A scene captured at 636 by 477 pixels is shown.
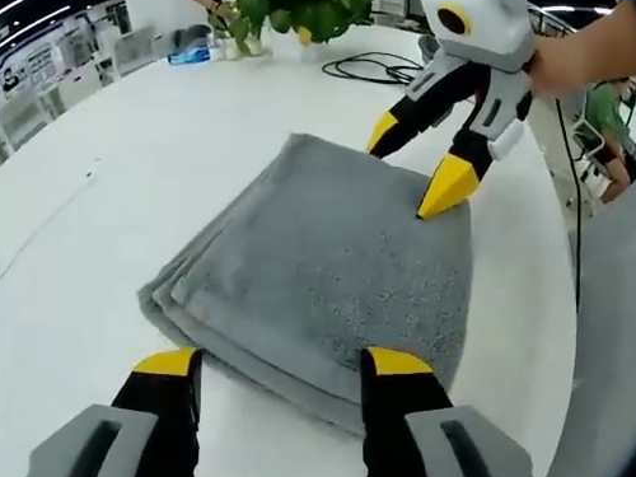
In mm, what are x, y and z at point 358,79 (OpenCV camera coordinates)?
(85, -310, 462)

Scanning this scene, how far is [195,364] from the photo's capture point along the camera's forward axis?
0.290 ft

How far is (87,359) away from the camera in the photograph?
0.424ft

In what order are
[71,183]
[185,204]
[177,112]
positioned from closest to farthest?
[185,204] < [71,183] < [177,112]

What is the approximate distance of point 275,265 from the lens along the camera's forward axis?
15.0 cm

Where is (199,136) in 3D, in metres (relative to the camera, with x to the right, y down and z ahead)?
(-0.154, -0.134, 0.312)

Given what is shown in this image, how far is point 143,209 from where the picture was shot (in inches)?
8.92

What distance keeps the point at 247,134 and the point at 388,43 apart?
81.9 centimetres

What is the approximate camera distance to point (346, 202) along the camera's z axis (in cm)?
18.1

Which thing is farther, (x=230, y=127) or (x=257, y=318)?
(x=230, y=127)

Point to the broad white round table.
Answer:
(60, 251)

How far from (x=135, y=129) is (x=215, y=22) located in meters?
0.362

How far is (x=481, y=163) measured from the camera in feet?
0.488

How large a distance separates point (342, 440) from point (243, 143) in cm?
30.7

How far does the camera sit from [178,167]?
269mm

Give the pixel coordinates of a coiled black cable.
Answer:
[372, 69]

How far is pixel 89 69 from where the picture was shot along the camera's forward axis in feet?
4.345

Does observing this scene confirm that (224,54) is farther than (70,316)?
Yes

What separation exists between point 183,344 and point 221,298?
0.044 meters
